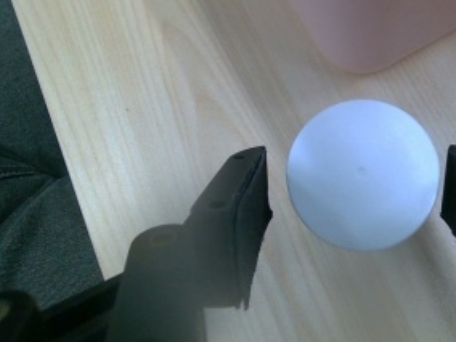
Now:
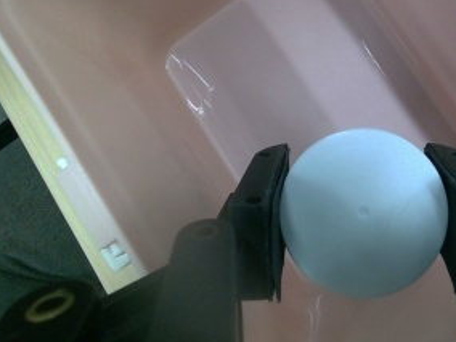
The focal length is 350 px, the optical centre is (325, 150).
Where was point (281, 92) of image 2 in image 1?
out of view
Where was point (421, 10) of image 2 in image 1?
out of view
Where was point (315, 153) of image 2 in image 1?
moved
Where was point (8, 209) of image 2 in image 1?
out of view
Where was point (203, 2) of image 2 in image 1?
out of view
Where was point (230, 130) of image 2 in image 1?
out of view
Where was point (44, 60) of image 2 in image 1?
out of view
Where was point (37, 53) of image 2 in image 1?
out of view
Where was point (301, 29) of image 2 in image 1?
out of view
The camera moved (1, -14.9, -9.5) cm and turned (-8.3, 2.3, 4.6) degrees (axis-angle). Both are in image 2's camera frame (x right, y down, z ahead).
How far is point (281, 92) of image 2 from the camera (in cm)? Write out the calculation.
Same point in image 1: out of view, so can't triangulate
Depth ≈ 24.5 cm
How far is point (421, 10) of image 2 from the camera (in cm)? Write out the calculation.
Same point in image 1: out of view, so can't triangulate
Depth ≈ 23.2 cm
